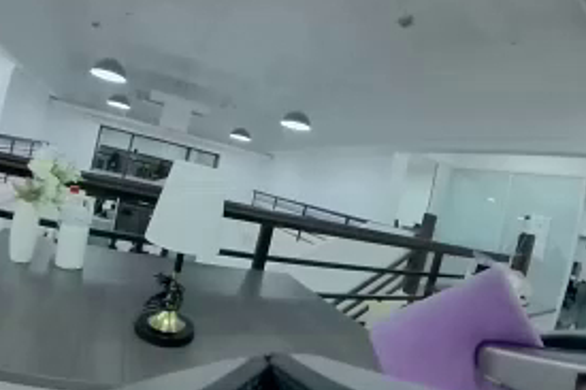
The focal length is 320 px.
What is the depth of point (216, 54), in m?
4.91
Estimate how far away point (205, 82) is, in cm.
593.0
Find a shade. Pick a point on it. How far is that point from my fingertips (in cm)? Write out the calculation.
Where the fingertips would meet: at (293, 341), depth ≈ 11.0 cm
Shade: at (188, 218), depth ≈ 60.9 cm
Ahead = object depth - fingertip depth = 60.9 - 11.0 = 49.9 cm
Right of the fingertips ≈ -16.9 cm
Down from the fingertips ≈ -0.5 cm
Total distance = √(ahead² + right² + down²) = √(49.9² + (-16.9)² + (-0.5)²) = 52.7 cm
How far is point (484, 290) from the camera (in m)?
0.20
